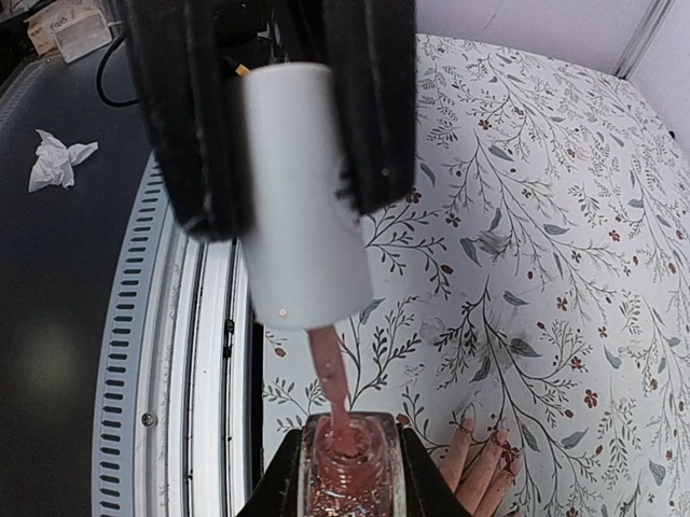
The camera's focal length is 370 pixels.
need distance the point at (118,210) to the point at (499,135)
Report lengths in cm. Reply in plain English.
Straight-line distance, the point at (118,210) to the point at (499,135): 43.7 centimetres.

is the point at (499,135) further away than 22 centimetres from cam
yes

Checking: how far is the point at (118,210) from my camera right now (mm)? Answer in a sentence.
Measured from the camera, the point at (118,210) is 317 millimetres away.

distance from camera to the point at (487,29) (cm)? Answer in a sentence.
The point at (487,29) has a depth from the camera of 56.6 centimetres.

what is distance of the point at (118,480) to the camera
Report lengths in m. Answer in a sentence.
Along the camera's viewing axis, the point at (118,480) is 0.203 metres out.

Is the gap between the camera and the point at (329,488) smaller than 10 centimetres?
yes

